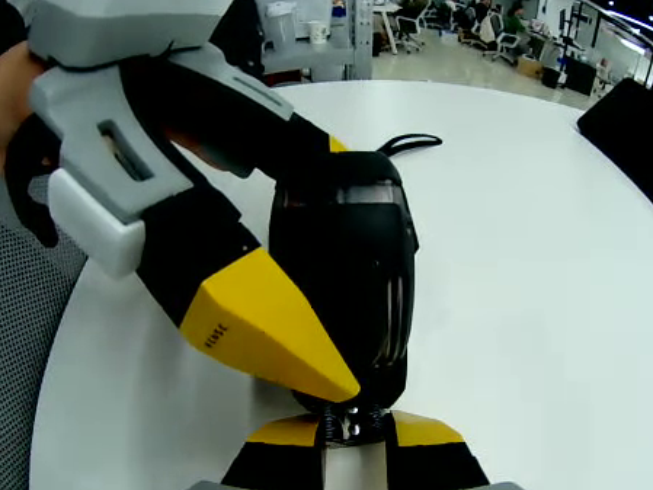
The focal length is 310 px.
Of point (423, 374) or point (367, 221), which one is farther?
point (423, 374)

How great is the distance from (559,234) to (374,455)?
0.638 feet

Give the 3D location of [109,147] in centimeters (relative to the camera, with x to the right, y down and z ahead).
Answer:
(-6.0, -2.8, 6.7)

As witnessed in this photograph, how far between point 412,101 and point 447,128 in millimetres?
86

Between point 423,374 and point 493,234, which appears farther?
point 493,234

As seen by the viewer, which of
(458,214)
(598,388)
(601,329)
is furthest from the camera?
(458,214)

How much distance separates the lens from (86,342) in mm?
150

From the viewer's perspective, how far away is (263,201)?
0.224 m

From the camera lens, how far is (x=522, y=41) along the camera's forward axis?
310.3 centimetres

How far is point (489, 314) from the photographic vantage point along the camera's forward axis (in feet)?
0.471

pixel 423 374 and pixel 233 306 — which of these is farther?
pixel 423 374

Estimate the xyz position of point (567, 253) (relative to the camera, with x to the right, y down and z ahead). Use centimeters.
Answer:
(16.6, 0.2, 16.6)

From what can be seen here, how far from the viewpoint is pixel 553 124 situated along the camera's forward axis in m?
0.323

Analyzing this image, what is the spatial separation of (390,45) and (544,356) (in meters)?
4.186

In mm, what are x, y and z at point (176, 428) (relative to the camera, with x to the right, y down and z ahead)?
(-73, 85, 115)

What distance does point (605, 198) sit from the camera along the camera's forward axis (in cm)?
20.8

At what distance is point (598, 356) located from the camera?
0.114m

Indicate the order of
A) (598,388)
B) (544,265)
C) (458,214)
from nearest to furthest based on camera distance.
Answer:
1. (598,388)
2. (544,265)
3. (458,214)

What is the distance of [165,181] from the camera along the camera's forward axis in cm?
7.1

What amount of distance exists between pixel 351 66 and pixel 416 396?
3.041 ft

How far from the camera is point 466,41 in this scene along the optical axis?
381.2 centimetres

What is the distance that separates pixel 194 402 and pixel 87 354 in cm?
9.1

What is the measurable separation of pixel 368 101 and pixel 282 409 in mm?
347
